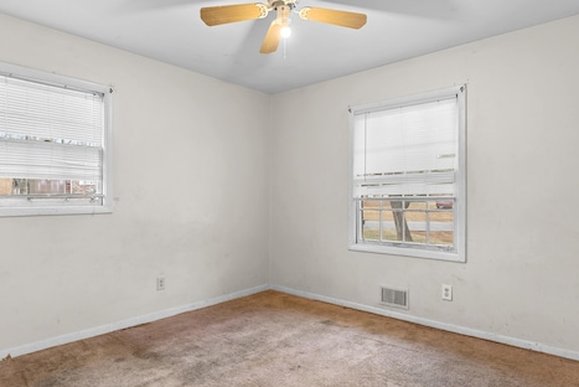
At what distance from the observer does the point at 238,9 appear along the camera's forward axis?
2319 mm

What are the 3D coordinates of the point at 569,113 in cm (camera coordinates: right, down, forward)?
(203, -58, 288)

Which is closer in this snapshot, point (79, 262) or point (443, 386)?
point (443, 386)

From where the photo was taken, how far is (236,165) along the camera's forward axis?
452 cm

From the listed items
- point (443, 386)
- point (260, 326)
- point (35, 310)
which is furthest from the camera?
point (260, 326)

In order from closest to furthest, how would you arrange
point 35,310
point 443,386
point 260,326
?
point 443,386, point 35,310, point 260,326

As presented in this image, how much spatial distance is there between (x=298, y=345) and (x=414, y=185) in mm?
1802

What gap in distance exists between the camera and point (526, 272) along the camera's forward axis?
304 centimetres

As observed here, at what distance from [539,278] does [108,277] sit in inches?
137

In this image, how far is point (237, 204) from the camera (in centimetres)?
453

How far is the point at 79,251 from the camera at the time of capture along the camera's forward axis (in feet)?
10.6

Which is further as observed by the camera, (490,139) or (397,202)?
(397,202)

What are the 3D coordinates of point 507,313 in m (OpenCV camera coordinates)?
(1.73, 0.95, 3.12)

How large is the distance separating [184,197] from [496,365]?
304 centimetres

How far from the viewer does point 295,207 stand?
4634 millimetres

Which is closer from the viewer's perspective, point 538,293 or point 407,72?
point 538,293

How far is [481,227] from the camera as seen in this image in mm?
3282

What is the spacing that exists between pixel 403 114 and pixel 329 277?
6.12ft

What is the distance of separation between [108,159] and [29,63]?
89 centimetres

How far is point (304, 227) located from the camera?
454 centimetres

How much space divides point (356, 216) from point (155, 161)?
2081 mm

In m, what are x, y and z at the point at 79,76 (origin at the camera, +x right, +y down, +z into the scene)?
(-1.71, -0.95, 3.25)

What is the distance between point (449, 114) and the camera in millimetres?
3512
